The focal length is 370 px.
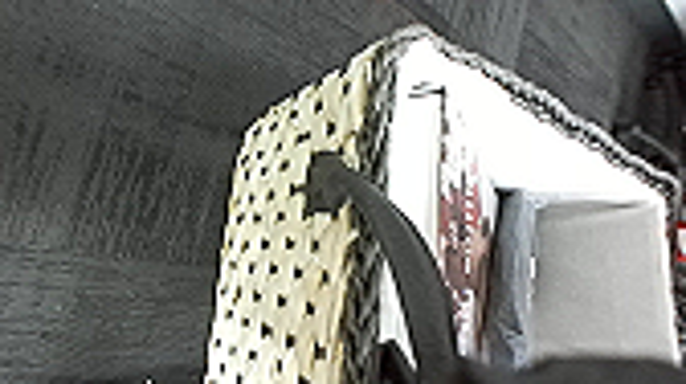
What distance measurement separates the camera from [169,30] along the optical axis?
0.296 meters

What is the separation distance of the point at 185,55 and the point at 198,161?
88mm

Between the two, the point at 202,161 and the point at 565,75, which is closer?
the point at 202,161

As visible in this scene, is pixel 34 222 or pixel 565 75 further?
pixel 565 75

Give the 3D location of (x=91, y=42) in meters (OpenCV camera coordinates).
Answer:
(-0.181, -0.117, 0.266)

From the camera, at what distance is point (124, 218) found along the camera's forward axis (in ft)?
0.940

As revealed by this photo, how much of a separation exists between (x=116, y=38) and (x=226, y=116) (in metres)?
0.098

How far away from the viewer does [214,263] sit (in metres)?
0.331

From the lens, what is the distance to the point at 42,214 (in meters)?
0.256

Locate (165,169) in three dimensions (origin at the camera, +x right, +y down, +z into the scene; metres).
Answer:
(-0.143, -0.027, 0.301)

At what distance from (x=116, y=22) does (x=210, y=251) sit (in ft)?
0.639

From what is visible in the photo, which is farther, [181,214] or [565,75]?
[565,75]

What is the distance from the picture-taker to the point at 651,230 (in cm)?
39.5

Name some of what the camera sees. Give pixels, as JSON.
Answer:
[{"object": "dark loop handle", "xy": [389, 247]}]

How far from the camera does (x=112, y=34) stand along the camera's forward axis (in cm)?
27.3

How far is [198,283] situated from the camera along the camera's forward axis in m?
0.324

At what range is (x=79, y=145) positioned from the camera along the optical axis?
26.6 cm

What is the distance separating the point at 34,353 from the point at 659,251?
57.6 centimetres
